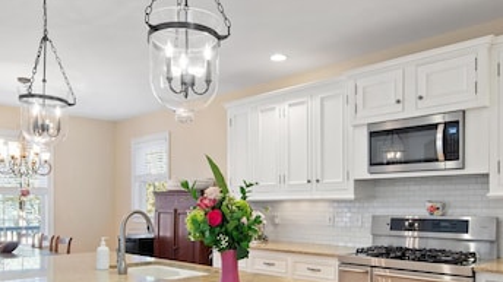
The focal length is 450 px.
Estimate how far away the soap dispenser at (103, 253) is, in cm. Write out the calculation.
Edges: (103, 237), (103, 270)
Physical span ≈ 20.0 cm
Span in the image = 270 - 237 = 33 px
Distance = focal length * physical span / span in the image = 450 * 20.0 / 33 = 272.7 cm
